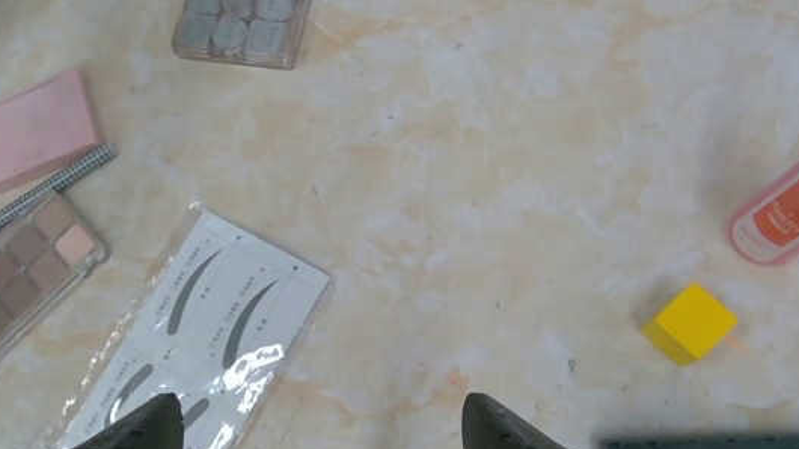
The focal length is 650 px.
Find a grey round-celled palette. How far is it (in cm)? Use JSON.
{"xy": [238, 26], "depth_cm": 36.2}
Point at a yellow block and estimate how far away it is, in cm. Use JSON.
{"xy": [692, 326], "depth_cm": 28.1}
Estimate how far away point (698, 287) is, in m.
0.283
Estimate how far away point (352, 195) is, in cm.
34.4
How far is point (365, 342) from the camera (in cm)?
32.6
